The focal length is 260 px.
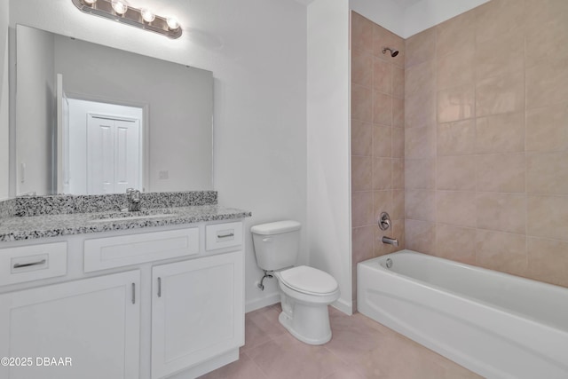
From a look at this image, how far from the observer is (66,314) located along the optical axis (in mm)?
1066

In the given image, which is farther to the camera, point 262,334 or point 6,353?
point 262,334

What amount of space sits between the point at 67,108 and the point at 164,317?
1.29 m

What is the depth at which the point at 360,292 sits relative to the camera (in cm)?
214

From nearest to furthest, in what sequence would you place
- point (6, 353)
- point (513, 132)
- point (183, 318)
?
1. point (6, 353)
2. point (183, 318)
3. point (513, 132)

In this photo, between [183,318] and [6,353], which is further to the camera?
[183,318]

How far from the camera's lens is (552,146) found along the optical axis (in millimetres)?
1694

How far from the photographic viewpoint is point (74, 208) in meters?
1.52

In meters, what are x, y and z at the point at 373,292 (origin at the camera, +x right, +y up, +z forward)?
(0.70, -0.80, 2.05)

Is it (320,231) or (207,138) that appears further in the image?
(320,231)

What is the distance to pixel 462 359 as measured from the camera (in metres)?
1.54

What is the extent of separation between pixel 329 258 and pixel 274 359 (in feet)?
3.01

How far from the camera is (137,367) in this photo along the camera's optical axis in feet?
4.02

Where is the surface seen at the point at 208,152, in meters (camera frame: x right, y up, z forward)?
(-0.56, 0.28, 1.95)

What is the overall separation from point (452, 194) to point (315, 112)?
53.7 inches

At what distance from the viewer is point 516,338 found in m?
1.35

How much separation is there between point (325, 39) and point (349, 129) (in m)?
0.86

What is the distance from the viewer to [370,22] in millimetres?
2238

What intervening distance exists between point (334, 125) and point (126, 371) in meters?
2.06

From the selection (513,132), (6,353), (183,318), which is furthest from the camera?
(513,132)

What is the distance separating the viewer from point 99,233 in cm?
114

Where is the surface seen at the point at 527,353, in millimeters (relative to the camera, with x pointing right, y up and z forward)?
(1217, -820, 1313)

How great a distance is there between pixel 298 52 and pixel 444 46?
1241mm
